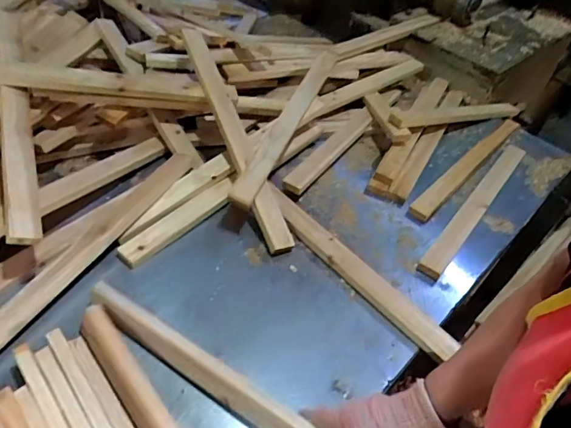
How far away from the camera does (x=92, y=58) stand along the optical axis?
41.11 inches

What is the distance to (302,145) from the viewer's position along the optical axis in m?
0.978

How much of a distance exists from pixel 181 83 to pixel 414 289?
0.599 metres

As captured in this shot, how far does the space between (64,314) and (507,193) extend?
34.55 inches

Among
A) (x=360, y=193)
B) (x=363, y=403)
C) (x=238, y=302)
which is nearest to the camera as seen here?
(x=363, y=403)

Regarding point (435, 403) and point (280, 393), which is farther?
point (280, 393)

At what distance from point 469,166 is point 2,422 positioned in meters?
0.949

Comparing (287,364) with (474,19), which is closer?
(287,364)

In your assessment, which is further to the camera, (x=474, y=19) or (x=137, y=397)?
(x=474, y=19)

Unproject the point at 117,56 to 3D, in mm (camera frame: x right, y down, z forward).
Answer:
(-395, -371, 1052)

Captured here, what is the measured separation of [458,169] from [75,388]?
2.769 ft

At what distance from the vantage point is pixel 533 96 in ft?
5.051

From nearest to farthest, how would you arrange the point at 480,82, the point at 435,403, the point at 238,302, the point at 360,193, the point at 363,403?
the point at 435,403 → the point at 363,403 → the point at 238,302 → the point at 360,193 → the point at 480,82

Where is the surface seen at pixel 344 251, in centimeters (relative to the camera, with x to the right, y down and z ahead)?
(10.3, 6.6, 77.5)

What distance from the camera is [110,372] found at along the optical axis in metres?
0.563

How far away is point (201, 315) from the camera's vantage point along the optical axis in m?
0.647

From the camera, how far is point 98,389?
20.97 inches

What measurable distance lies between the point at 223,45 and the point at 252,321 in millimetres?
685

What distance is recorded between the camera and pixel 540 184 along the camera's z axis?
100.7 centimetres

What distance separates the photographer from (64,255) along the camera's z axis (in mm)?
693

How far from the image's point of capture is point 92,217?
74.7 centimetres

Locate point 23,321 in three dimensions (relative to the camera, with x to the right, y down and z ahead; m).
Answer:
(-0.350, 0.144, 0.599)

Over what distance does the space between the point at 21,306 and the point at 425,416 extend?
1.744 feet
